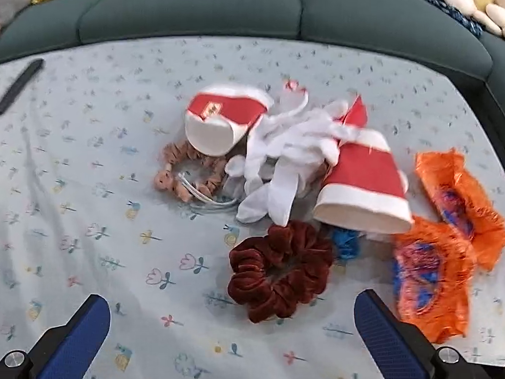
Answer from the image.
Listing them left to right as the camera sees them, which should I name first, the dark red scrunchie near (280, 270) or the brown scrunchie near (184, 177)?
The brown scrunchie
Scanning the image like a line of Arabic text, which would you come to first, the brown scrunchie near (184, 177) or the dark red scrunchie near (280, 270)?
The dark red scrunchie
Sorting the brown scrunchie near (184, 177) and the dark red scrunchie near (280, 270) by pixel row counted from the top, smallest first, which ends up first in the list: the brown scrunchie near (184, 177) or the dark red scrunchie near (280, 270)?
The brown scrunchie
